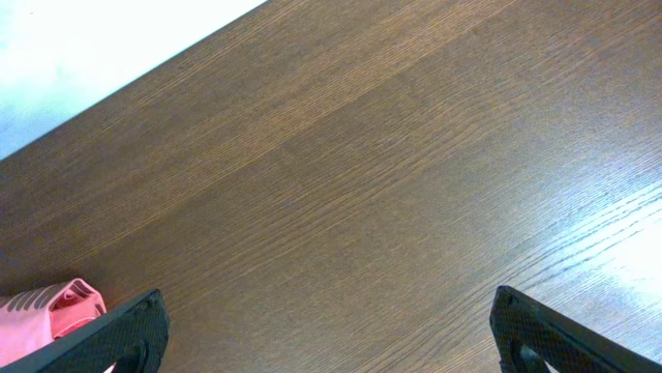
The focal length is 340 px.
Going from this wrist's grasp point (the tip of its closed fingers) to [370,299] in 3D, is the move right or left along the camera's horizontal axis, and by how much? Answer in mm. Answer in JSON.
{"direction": "right", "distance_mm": 41}

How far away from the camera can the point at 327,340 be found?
34.7 centimetres

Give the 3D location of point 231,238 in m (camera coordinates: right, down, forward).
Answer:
(-0.108, 0.055, 0.357)

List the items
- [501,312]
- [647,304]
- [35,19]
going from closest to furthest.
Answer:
1. [501,312]
2. [35,19]
3. [647,304]

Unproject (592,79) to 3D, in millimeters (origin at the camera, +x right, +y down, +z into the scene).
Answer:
(278, -115, 355)

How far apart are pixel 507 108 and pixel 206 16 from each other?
0.332 m

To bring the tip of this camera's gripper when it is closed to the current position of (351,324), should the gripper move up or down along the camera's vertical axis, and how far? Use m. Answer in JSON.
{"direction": "down", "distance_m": 0.109}

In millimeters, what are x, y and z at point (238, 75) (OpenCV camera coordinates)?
(-103, -123, 368)

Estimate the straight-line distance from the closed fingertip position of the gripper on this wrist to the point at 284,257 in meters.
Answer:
0.267

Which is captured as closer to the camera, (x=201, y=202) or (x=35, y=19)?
(x=35, y=19)

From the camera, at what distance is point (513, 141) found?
0.354 metres

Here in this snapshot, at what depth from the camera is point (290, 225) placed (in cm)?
35.6

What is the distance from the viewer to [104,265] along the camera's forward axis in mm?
360

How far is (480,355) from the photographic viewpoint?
13.42 inches

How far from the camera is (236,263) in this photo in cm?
35.5

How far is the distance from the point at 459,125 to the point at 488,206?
0.296 feet

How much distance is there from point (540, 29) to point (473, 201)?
0.663ft

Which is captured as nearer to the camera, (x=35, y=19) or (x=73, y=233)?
(x=35, y=19)

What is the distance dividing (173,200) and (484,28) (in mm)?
386

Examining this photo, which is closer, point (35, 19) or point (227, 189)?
point (35, 19)

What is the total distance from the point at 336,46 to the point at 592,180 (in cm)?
30.6

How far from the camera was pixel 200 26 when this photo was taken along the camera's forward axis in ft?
1.169

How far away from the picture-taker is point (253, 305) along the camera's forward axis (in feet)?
1.155

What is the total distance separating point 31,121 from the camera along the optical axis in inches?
13.66

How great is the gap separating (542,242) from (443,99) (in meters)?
0.181

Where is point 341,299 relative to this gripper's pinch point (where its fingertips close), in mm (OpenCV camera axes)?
(11, 84, 254)

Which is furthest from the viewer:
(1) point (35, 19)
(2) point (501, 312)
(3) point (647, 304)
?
(3) point (647, 304)
